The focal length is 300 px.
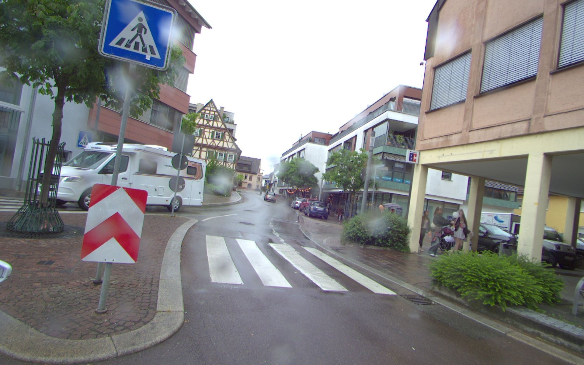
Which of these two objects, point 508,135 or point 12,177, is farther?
point 12,177

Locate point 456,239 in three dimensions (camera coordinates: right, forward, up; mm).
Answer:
(5761, 10585, -1672)

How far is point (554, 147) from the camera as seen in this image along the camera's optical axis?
6.66 m

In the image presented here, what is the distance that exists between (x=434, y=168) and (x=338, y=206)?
31.7 metres

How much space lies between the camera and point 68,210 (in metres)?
10.4

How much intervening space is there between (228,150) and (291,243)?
3749cm

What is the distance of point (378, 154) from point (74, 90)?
2419 cm

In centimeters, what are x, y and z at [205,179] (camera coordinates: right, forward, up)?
(-468, 1590, 57)

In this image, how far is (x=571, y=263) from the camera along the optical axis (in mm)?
12067

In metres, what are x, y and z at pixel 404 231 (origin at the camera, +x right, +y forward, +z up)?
(3.91, 10.59, -1.39)

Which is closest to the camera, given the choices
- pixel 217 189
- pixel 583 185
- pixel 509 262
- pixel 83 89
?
pixel 509 262

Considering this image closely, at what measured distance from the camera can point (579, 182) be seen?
9.69 metres

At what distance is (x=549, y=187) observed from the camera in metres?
6.88

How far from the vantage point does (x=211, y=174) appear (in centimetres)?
4104

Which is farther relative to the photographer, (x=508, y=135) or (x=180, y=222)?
(x=180, y=222)

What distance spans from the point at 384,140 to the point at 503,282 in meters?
22.6

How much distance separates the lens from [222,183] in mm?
42426

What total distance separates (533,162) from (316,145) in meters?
39.8

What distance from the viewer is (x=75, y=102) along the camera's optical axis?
7.43m

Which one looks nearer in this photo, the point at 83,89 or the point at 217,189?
the point at 83,89

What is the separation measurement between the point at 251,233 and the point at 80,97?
629 centimetres

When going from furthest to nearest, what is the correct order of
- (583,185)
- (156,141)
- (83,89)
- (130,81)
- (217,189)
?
1. (217,189)
2. (156,141)
3. (583,185)
4. (83,89)
5. (130,81)

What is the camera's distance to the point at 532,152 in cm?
709
